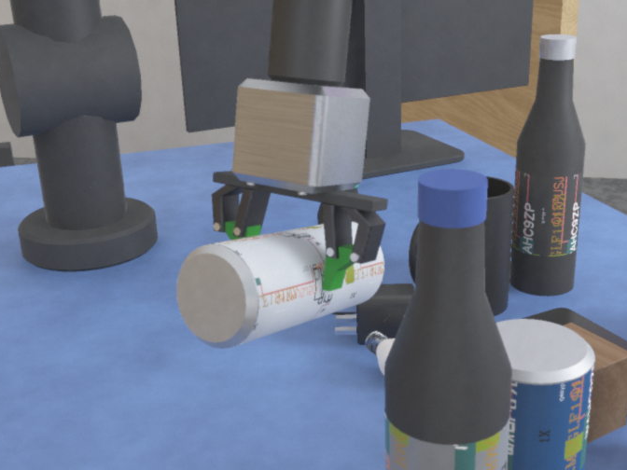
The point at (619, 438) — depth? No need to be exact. roughly 572 millimeters
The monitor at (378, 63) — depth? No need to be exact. roughly 1137 millimeters
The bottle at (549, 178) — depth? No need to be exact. roughly 738 millimeters
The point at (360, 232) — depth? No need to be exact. roughly 442 millimeters
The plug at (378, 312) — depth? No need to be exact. roughly 689 millimeters
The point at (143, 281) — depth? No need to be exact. roughly 845 millimeters
